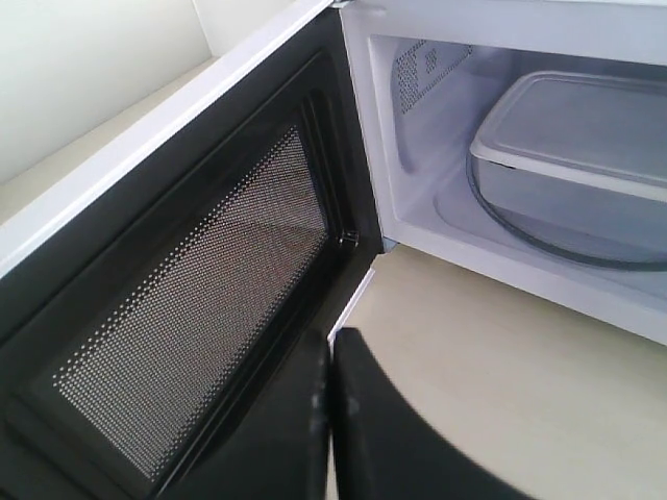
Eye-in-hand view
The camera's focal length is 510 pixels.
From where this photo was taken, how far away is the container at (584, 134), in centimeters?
It's 38.9 cm away.
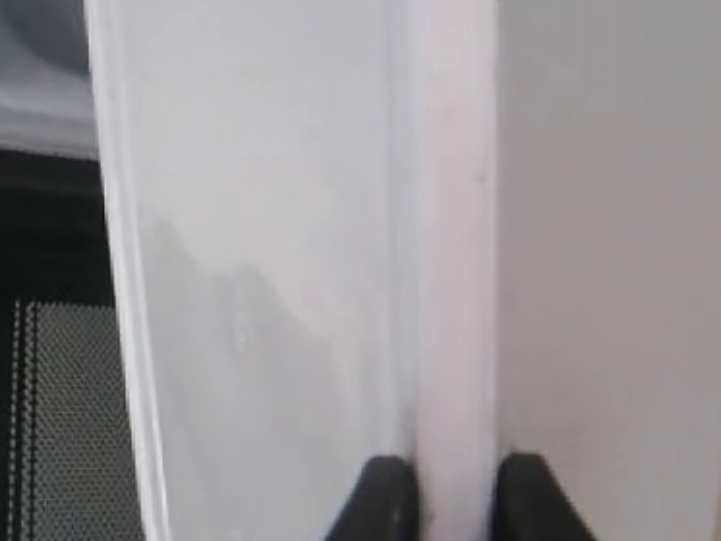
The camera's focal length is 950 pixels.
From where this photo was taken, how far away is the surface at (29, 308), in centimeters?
It's 35.3 cm away.
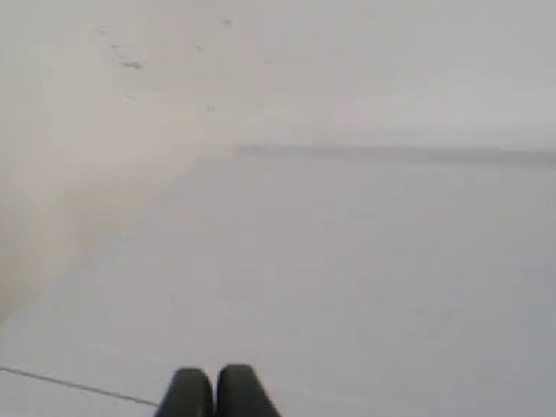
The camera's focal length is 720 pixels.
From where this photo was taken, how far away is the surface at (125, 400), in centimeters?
It's 31.0 cm away.
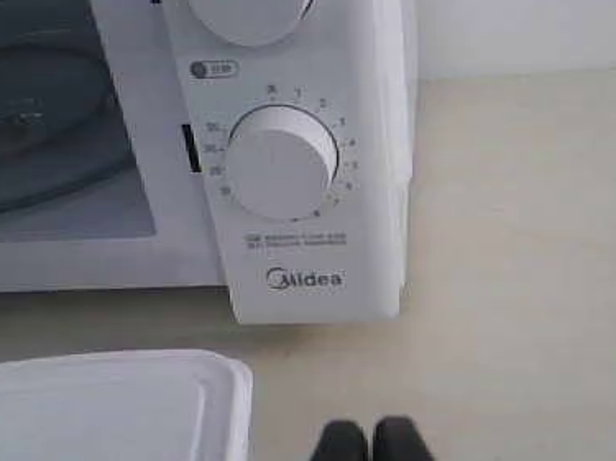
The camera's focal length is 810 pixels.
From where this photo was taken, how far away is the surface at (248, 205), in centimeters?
It's 34.5 cm away.
